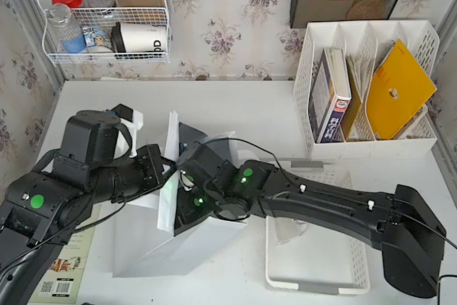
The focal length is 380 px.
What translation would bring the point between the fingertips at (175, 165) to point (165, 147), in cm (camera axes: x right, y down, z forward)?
-1.9, -3.1, 0.3
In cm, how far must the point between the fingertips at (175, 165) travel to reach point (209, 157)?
7.7
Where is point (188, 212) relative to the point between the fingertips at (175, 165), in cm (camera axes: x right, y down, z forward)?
1.8, 9.3, 4.0
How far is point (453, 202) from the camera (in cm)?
96.0
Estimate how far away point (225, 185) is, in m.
0.621
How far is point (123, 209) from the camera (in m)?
0.552
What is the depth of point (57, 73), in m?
1.214
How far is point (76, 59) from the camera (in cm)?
97.5
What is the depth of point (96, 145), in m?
0.475
